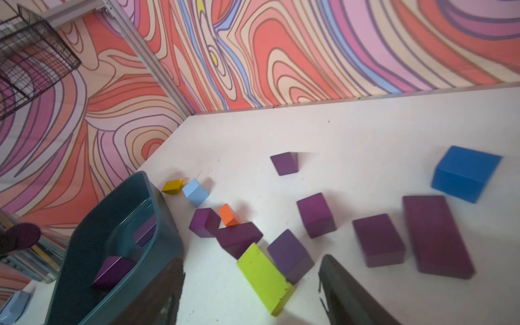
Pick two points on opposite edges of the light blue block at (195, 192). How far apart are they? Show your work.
Actual size ≈ 4.1 cm
Opposite edges: (187, 184), (203, 201)
Size in the image = √((203 − 187)² + (201 − 184)²) = 23 px
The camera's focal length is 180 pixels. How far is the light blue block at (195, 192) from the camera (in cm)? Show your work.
Depth = focal length × actual size / size in the image = 180 × 4.1 / 23 = 32.1 cm
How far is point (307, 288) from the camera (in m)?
0.177
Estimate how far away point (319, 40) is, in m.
0.324
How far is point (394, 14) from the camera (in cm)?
25.1
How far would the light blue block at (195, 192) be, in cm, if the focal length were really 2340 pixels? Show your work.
Depth = focal length × actual size / size in the image = 2340 × 4.1 / 23 = 417.1 cm
